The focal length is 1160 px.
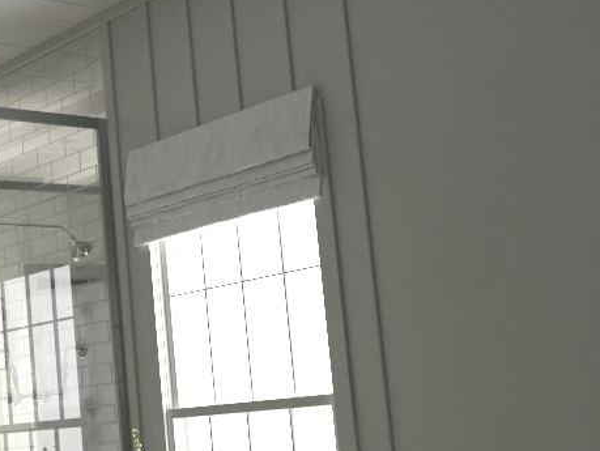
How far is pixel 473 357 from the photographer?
10.8 ft

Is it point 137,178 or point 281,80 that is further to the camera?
point 137,178

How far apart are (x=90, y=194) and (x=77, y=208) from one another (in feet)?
0.29

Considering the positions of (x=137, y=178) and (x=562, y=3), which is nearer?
(x=562, y=3)

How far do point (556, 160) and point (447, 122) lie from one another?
1.31ft

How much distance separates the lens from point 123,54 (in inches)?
181

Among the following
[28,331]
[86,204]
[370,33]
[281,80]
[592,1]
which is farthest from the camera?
[86,204]

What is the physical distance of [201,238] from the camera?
4.27 m

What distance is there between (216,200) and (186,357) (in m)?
0.64

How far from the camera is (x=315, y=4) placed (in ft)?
12.5

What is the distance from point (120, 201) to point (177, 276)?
41cm

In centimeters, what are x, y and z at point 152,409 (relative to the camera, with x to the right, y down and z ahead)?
(-56, 70, 437)

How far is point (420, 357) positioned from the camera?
344 cm

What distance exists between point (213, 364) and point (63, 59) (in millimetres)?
1552

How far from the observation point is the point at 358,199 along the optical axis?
362cm

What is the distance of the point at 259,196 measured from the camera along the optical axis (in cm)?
394

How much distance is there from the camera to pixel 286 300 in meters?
3.93

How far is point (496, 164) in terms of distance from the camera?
326 centimetres

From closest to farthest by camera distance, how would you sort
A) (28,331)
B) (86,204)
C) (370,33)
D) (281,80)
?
(370,33), (281,80), (28,331), (86,204)

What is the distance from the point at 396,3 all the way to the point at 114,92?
1501 millimetres

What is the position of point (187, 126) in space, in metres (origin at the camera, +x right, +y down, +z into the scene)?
(-0.41, -0.37, 4.28)

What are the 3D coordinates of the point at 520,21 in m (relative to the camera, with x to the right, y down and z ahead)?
(0.62, -0.57, 3.21)

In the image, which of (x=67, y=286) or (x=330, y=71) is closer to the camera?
(x=330, y=71)
